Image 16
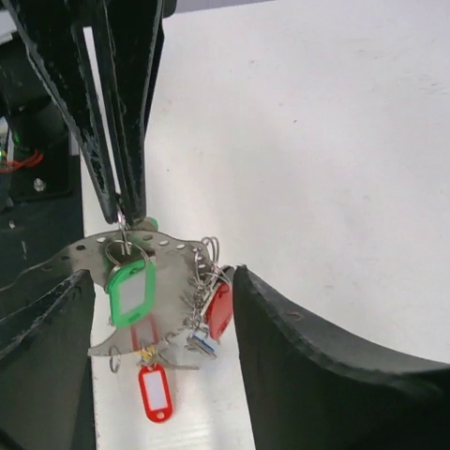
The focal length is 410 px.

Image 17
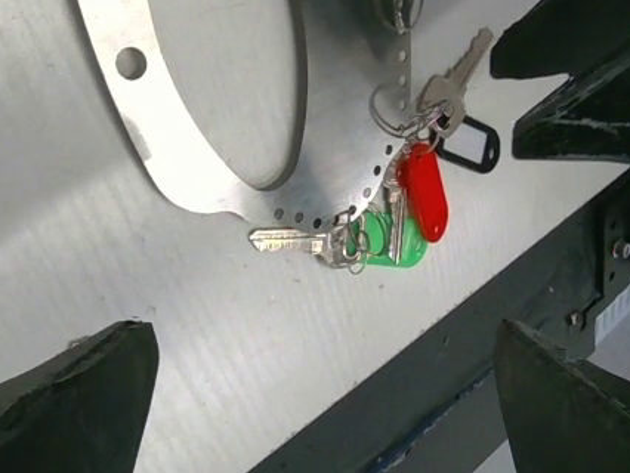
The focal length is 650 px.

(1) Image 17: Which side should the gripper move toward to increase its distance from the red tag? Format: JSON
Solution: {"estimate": "left"}
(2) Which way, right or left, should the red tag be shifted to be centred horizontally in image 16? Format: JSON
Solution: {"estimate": "right"}
